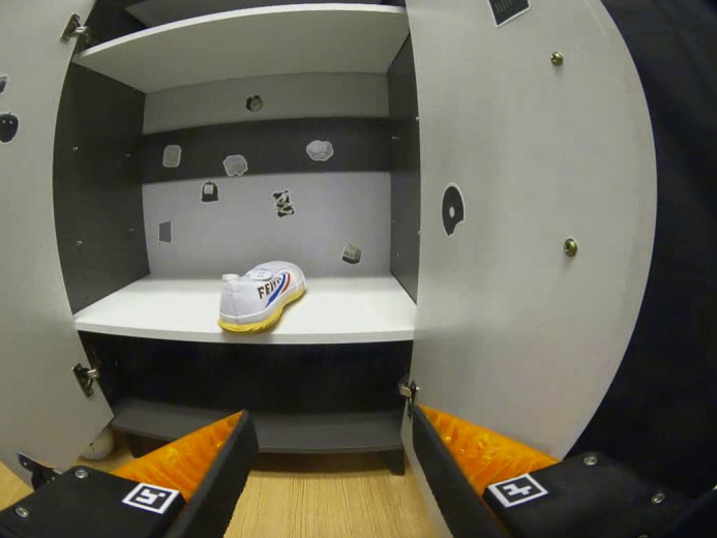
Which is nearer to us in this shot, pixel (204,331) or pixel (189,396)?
Closer: pixel (204,331)

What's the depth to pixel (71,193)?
It's 32.4 cm away.

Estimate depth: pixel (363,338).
About 37.3 cm.

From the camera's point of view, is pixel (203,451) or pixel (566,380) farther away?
That would be pixel (566,380).

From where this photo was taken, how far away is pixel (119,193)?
The camera is 46.2 cm from pixel (119,193).

